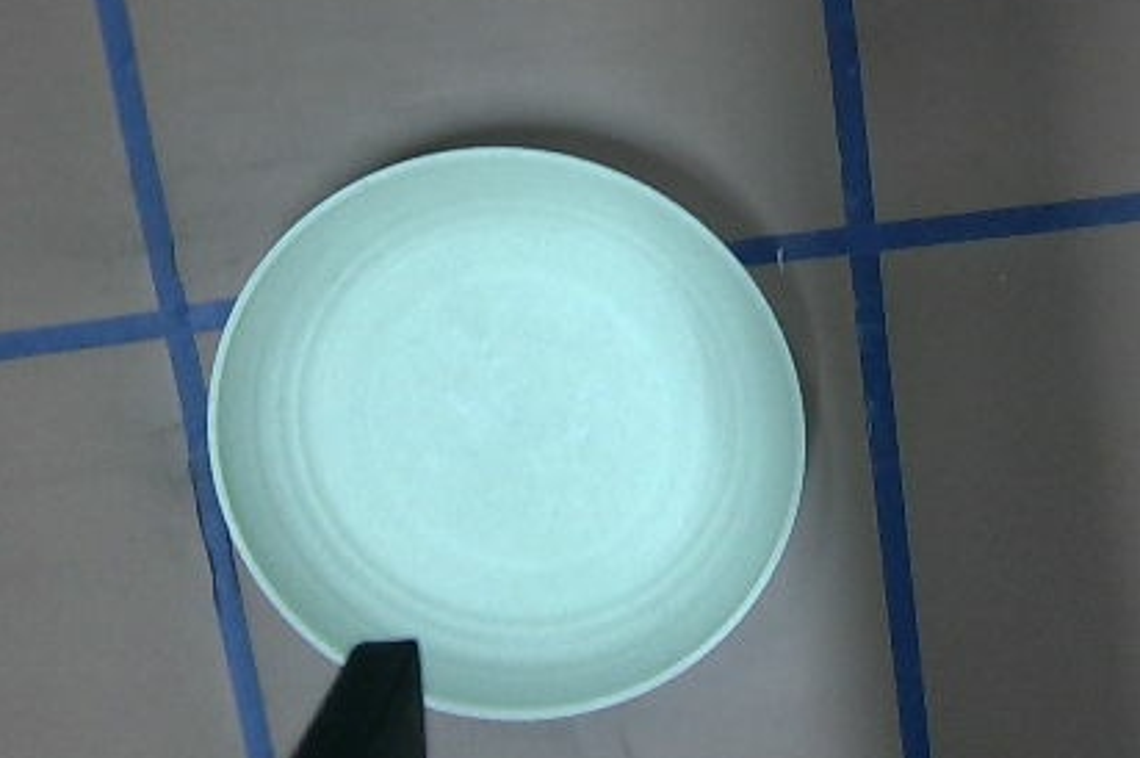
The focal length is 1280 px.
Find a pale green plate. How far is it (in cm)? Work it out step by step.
Location: (507, 416)
Edges: (240, 304), (777, 558)
Apparent size = sqrt((777 - 240)^2 + (558 - 304)^2) = 594 px
Actual size ≈ 19.9 cm
Distance = focal length * actual size / apparent size = 1280 * 19.9 / 594 = 42.9 cm
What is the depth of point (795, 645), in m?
0.47
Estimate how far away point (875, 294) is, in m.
0.44
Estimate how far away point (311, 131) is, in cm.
43.9
